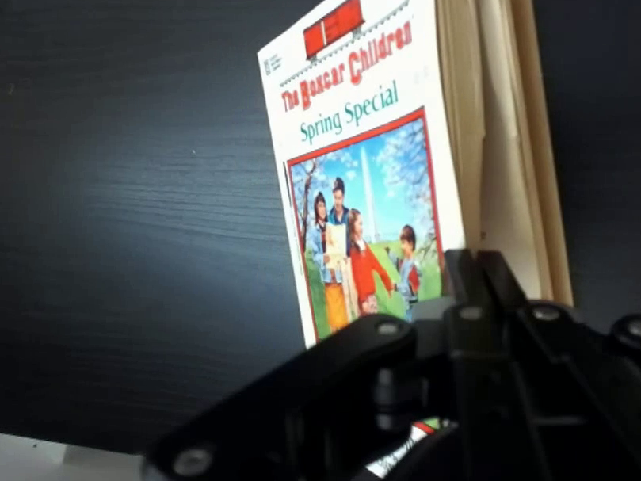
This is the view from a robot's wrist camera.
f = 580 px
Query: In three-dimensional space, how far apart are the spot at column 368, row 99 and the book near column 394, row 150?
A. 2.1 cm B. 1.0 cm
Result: A
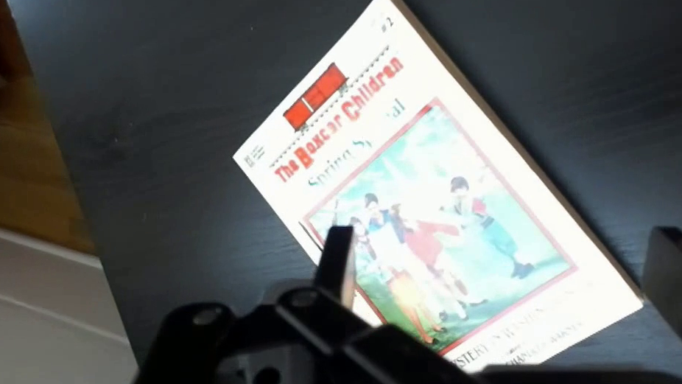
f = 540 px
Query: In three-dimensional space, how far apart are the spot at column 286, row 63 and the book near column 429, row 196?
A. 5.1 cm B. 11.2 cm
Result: B
